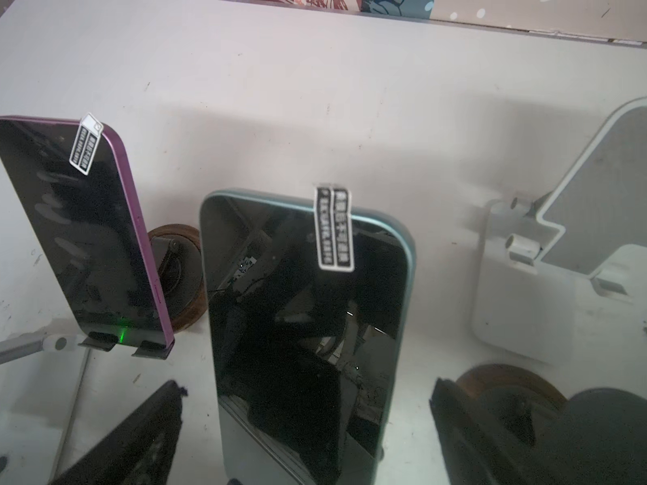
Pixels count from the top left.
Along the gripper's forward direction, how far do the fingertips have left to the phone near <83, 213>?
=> Depth-wise, along the approach, the phone near <83, 213> lies in front of the fingers by 7.8 centimeters.
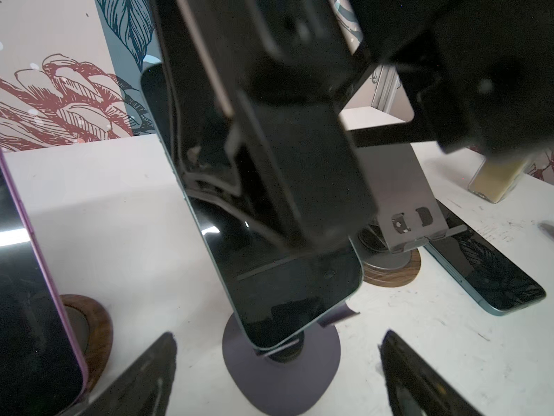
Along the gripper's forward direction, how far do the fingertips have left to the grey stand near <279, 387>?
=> Depth-wise, along the approach, the grey stand near <279, 387> lies in front of the fingers by 2.6 centimeters.
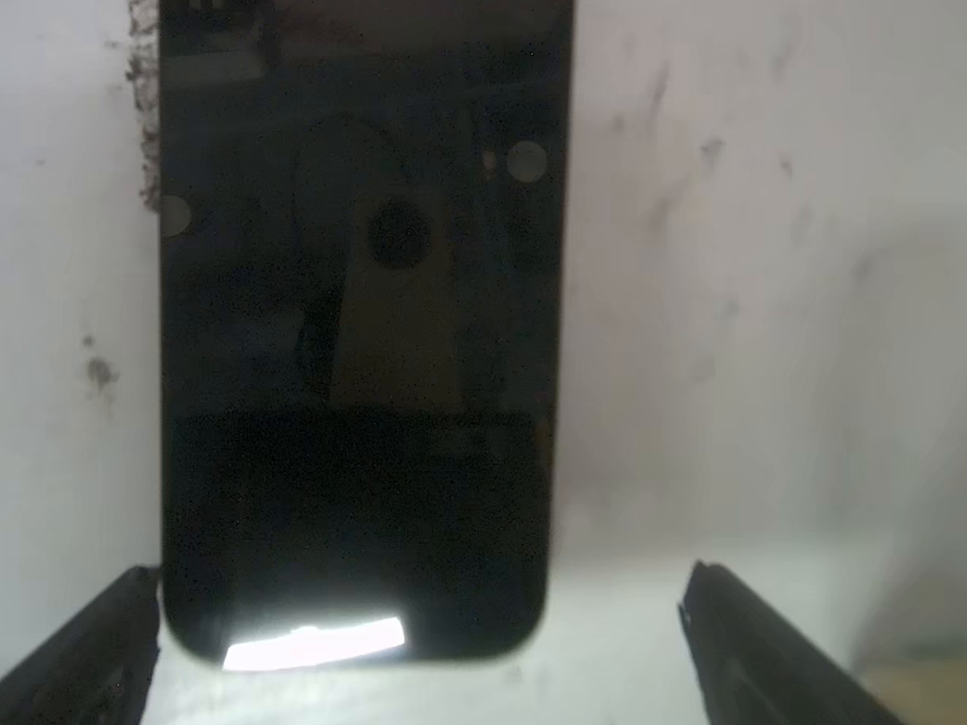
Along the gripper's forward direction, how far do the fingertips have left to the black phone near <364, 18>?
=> Depth-wise, along the approach, the black phone near <364, 18> lies in front of the fingers by 4.2 centimeters.
